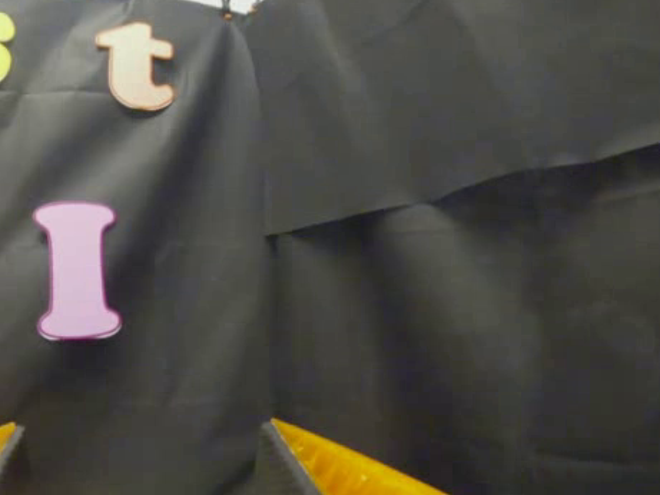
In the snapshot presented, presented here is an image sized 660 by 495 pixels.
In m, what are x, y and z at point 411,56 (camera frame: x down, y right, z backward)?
(-0.376, 0.178, -0.768)

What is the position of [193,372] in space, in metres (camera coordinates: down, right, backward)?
(0.303, -0.273, -0.904)

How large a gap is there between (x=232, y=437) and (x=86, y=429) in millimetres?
329

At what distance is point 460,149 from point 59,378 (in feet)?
2.775

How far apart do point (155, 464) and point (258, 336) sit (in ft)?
1.278

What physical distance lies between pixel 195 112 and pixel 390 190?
519 millimetres

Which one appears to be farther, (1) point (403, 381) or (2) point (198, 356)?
(2) point (198, 356)

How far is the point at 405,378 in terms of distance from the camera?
738 millimetres

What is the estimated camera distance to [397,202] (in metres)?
0.790

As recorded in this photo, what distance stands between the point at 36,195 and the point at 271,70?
26.28 inches

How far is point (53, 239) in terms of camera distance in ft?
2.462

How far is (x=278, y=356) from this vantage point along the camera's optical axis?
973 mm

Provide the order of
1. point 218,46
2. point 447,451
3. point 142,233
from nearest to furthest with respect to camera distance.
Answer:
point 447,451 → point 142,233 → point 218,46

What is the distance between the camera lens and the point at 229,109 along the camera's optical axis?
1079 mm

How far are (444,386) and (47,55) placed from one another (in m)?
1.097

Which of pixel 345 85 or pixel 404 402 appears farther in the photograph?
pixel 345 85

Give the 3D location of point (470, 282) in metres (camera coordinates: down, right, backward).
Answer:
(0.057, 0.219, -0.681)

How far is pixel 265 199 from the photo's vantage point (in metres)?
1.064

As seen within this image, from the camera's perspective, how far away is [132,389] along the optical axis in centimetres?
82.2

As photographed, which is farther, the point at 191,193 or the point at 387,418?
the point at 191,193

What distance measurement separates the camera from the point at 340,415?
82.4cm

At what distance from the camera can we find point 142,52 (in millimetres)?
957

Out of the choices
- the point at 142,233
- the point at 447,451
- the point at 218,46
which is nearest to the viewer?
the point at 447,451
